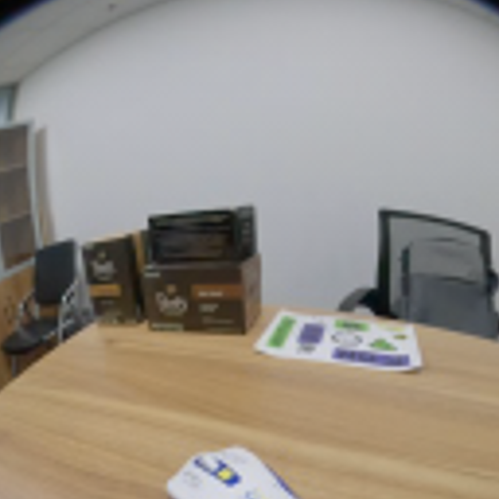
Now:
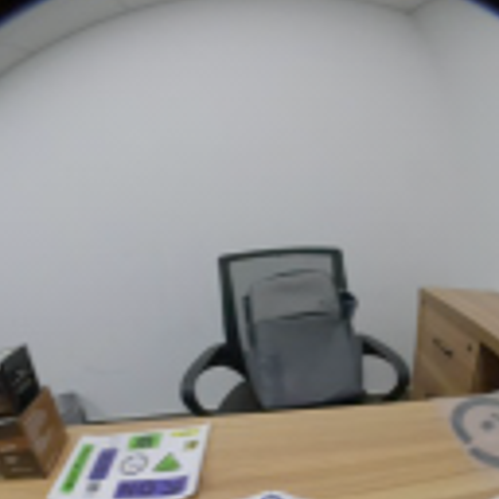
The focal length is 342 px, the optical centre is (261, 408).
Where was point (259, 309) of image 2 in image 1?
[416, 264]
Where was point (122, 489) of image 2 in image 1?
[341, 353]
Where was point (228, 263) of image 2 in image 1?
[388, 217]
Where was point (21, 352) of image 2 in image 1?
[251, 209]
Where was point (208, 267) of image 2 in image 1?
[358, 219]
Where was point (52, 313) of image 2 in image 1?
hidden
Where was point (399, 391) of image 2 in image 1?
out of view
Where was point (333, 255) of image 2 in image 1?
[481, 236]
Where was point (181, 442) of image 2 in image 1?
[389, 333]
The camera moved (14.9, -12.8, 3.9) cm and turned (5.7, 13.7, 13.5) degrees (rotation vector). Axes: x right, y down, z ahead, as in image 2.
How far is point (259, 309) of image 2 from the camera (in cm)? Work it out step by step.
In image 1: (416, 264)
Lens distortion: too large to triangulate
Depth ≈ 97.7 cm
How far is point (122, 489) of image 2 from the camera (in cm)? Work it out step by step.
In image 1: (341, 353)
Lens distortion: too large to triangulate
Depth ≈ 36.8 cm
